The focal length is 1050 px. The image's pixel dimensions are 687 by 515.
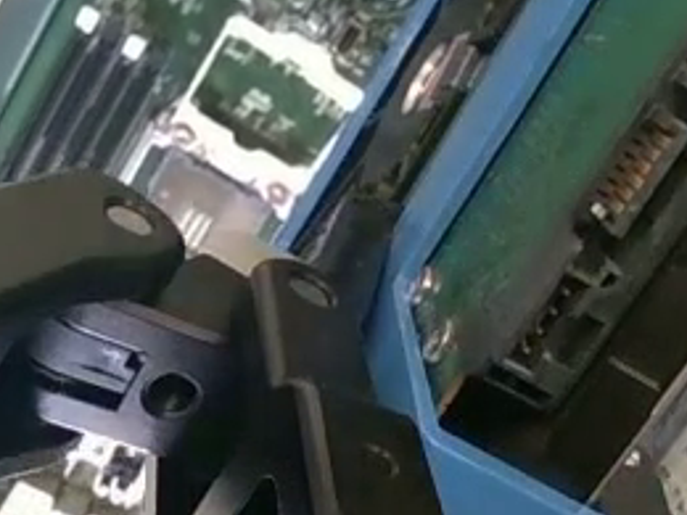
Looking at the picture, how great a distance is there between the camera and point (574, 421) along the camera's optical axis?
0.385 ft

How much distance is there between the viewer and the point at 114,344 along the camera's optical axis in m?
0.107

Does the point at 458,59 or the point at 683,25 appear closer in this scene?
the point at 683,25

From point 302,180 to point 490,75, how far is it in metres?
0.317

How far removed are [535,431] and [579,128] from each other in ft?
0.118

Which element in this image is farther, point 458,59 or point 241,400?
point 458,59

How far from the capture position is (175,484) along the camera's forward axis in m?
0.112

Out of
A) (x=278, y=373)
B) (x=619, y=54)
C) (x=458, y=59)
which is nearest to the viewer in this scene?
(x=278, y=373)

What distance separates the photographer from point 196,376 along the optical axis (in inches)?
4.31

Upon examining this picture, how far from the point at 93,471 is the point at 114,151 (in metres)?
0.160

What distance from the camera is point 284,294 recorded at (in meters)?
0.115

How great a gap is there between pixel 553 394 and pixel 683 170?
29 millimetres

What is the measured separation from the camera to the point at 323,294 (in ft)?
0.395

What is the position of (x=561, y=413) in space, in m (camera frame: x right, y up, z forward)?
(0.025, -0.018, 0.118)

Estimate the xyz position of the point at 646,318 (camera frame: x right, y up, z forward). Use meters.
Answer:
(0.034, -0.007, 0.115)

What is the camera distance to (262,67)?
0.460 metres

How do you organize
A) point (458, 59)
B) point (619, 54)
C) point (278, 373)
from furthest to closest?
point (458, 59), point (619, 54), point (278, 373)

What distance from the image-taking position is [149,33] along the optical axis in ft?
1.487

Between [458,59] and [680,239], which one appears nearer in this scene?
[680,239]

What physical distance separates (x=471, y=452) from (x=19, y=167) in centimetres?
39.4

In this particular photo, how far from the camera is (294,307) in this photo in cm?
11.3

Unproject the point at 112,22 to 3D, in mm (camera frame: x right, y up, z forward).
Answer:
(-95, 97, 444)

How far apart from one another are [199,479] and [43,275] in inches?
1.17
